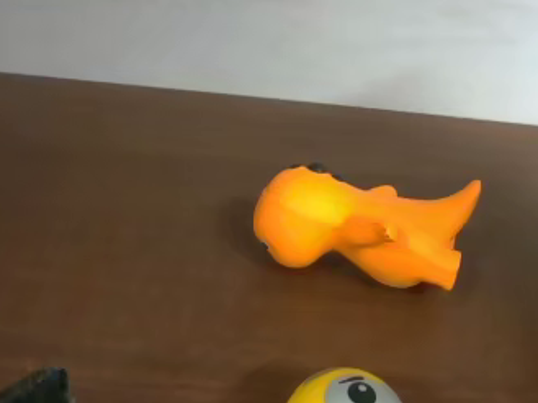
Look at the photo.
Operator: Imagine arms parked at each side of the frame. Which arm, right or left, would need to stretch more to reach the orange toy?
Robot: Left
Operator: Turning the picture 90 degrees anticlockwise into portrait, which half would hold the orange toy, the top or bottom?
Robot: Top
